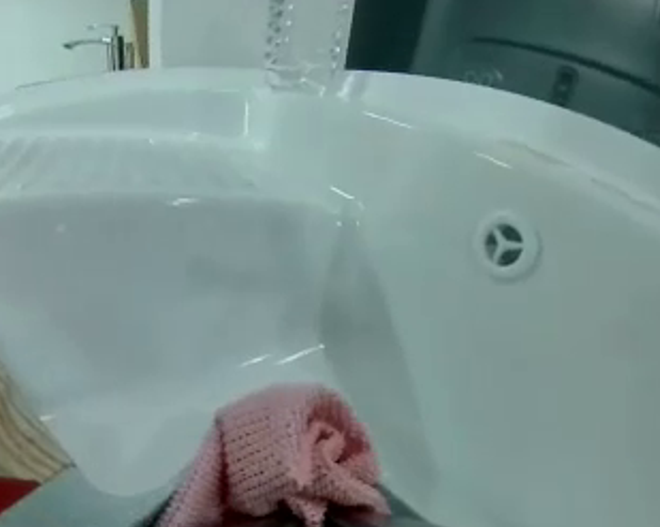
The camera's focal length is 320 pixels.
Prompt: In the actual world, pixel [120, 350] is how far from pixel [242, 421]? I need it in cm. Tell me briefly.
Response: About 9.3cm apart.

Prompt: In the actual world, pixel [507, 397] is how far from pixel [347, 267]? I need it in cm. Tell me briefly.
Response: About 11.6cm apart.

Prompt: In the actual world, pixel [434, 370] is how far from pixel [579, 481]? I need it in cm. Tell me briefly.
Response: About 8.1cm apart.

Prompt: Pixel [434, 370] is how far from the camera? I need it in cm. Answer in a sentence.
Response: Pixel [434, 370] sits about 14.8cm away.

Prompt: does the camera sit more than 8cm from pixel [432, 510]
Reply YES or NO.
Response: YES

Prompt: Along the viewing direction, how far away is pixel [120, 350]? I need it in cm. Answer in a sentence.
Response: I'd estimate 14.2cm.

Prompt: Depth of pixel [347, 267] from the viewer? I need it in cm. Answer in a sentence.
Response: The depth is 19.8cm.

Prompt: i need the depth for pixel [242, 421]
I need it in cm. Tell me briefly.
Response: 9.3cm or so.

